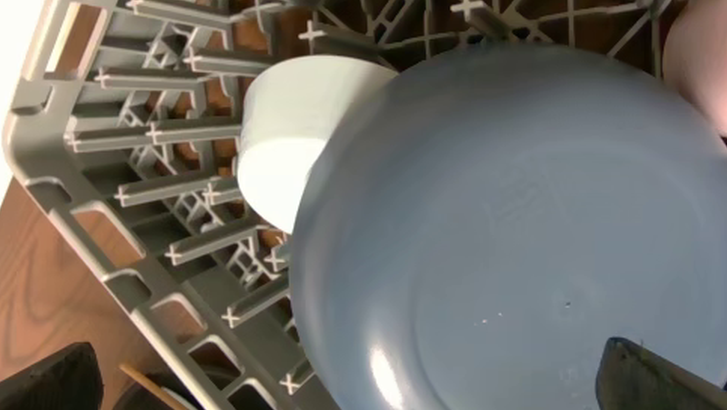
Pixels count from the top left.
Would you say point (66, 62) or point (702, 205) is farther from the camera? Answer: point (66, 62)
Report the depth value at point (721, 231). Answer: Point (721, 231) sits about 0.176 m away.
Guess how far point (50, 171) is from the lens. Answer: Roughly 0.353 m from the viewpoint.
